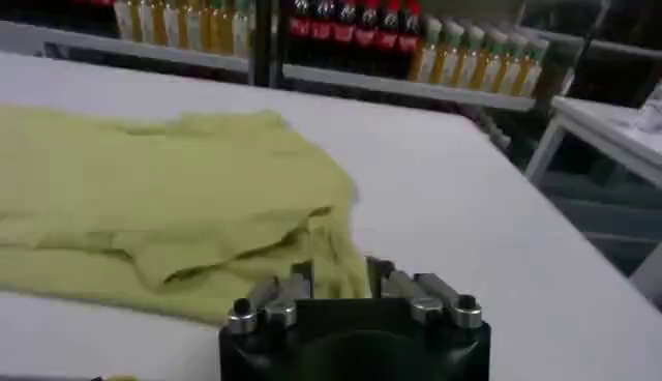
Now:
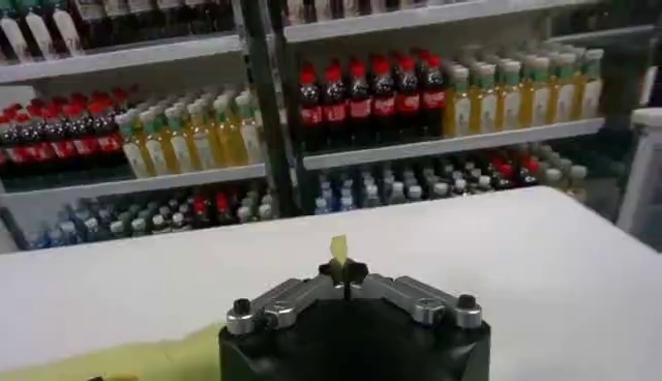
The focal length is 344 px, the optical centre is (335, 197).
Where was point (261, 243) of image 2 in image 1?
[241, 96]
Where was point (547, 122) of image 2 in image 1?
[492, 91]
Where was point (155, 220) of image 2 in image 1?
hidden
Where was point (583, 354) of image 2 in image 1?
[433, 181]
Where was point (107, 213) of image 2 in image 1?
hidden
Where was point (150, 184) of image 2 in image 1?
[132, 49]
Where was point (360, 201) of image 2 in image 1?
hidden
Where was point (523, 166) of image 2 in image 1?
hidden
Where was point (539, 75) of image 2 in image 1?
[496, 48]
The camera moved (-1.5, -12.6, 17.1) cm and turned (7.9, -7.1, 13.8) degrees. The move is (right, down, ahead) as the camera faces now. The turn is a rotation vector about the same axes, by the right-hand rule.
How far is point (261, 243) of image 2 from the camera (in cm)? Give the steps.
Match in image 1: (241, 96)
Lens distortion: small
With the camera's turn undone = (241, 96) rotated by (-7.9, 7.1, -13.8) degrees = (272, 166)
Disparity in y = 166 - 243 = -77 px
Pixels from centre = 166 - 197 = -31 px
Depth = (focal length * move down - pixels from centre * move ahead) / disparity = (344 * (-12.6) - (-31) * 17.1) / (-77) = (-4334.4 - (-530.1)) / (-77) = -3804.3 / (-77) = 49.4 cm
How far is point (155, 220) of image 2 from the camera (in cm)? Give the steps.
Match in image 1: hidden, so can't triangulate
Depth ≈ 111.2 cm
